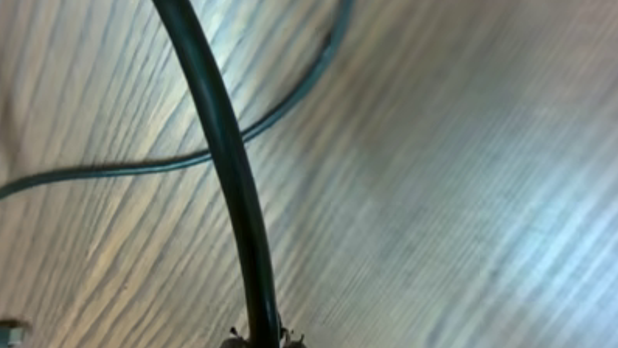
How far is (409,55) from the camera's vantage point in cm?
21.4

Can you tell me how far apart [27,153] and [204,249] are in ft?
0.31

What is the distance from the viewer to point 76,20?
0.691 ft

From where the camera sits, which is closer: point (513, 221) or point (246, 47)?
point (246, 47)

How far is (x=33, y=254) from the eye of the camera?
0.24 m

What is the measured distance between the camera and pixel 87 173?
9.03 inches

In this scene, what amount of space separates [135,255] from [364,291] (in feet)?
0.37

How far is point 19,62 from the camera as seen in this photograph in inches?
8.49

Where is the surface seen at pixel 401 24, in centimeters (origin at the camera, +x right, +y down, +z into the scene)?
(3.8, -6.2, 21.1)

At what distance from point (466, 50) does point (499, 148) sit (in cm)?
4.5

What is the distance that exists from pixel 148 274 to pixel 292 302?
2.86 inches

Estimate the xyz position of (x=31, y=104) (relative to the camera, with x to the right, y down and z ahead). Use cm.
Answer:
(-12.6, -3.1, 22.1)

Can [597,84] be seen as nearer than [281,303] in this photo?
Yes

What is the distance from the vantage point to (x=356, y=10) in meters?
0.21

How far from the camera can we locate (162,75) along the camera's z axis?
217 millimetres

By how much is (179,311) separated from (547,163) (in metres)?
0.19

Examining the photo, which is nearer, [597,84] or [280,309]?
[597,84]

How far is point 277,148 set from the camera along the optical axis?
0.23 meters

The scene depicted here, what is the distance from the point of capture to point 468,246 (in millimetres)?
238

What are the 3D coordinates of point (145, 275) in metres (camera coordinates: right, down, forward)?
(-0.081, 0.050, 0.244)
